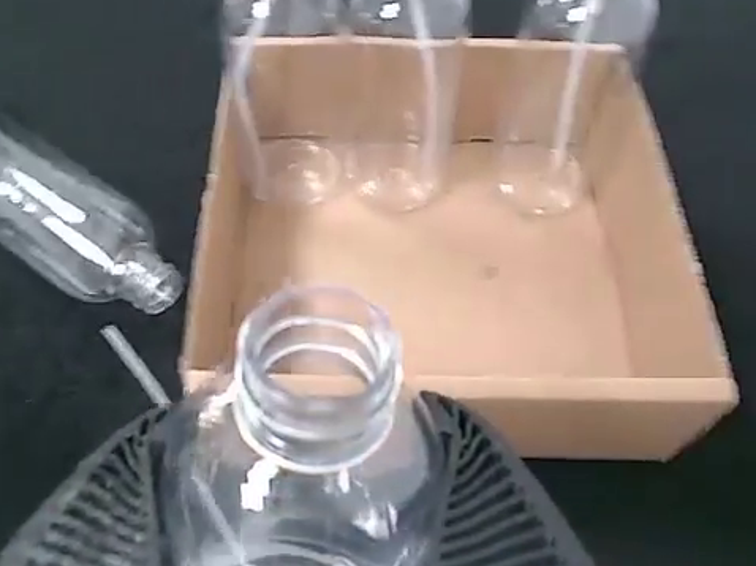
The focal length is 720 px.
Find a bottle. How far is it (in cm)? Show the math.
Pixel: (410, 5)
Endpoints: (358, 67), (459, 67)
Span in pixels = 459 - 358 = 101 px
Physical span: about 3.4 cm
Depth = focal length * physical span / span in pixels = 720 * 3.4 / 101 = 24.2 cm
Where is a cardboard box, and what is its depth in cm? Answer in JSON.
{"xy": [568, 326], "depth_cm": 25.2}
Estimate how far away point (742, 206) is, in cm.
27.3
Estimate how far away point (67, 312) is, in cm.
26.1
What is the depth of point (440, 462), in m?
0.11
